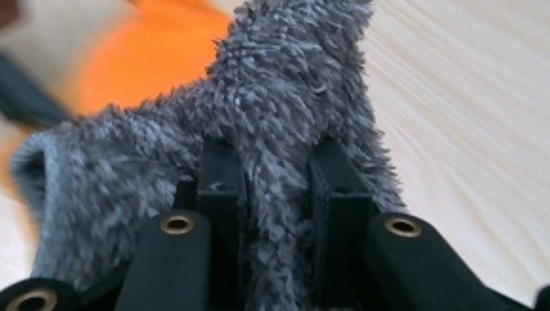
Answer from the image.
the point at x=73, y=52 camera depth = 272 millimetres.
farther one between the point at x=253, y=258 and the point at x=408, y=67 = The point at x=408, y=67.
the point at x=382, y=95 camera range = 274 millimetres.
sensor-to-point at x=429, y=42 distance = 310 millimetres.
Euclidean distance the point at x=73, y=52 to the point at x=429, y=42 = 257 millimetres.
